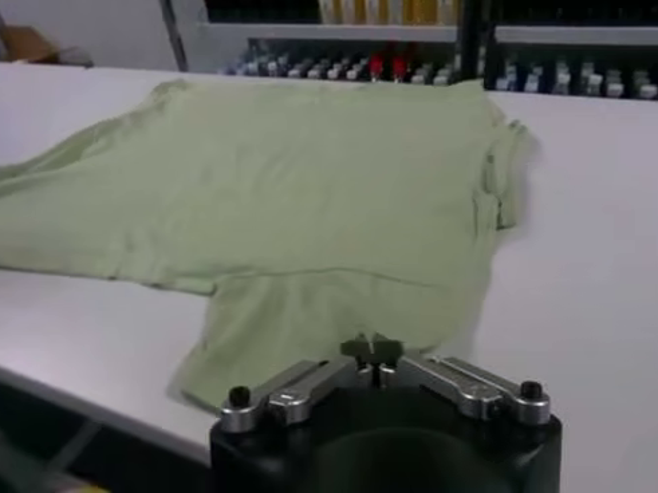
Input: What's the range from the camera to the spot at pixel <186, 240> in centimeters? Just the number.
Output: 43.4
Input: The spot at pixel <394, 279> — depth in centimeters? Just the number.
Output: 35.6
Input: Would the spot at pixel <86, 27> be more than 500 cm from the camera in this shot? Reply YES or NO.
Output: NO.
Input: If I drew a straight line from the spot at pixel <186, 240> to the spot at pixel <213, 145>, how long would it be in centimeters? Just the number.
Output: 19.5
